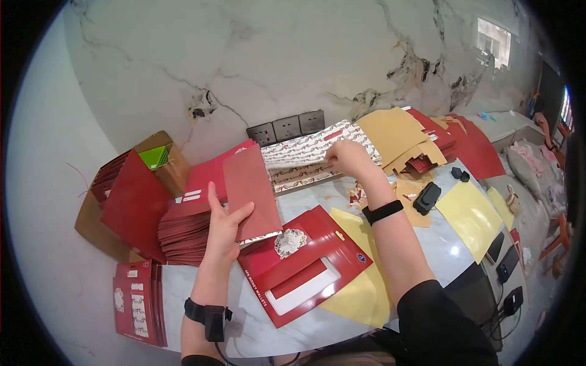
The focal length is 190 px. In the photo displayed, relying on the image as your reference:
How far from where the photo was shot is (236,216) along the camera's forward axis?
12.42 inches

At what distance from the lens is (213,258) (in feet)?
0.89

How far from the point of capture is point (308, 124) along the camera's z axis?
60.5 centimetres

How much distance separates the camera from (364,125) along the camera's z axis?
589 mm

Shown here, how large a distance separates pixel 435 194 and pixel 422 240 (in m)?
0.14

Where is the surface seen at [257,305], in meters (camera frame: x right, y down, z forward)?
(-0.071, 0.257, 0.316)

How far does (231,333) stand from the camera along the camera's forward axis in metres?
0.28

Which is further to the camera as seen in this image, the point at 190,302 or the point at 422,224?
the point at 422,224

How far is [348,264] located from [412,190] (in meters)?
0.27

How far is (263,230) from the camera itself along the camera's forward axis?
32.6cm

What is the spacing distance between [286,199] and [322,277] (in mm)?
220

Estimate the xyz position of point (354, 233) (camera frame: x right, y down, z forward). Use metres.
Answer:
(0.139, 0.120, 0.391)

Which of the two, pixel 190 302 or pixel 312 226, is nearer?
pixel 190 302

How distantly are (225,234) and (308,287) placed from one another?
0.628 feet

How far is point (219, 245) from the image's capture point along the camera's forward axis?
282mm

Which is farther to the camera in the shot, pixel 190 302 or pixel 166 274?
pixel 166 274

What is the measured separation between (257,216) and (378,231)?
0.735 ft

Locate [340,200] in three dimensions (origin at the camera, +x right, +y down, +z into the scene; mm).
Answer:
(121, 53, 459)

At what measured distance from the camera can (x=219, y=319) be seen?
0.684ft

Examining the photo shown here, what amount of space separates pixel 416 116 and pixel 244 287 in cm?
76.5

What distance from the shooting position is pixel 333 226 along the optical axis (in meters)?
0.41
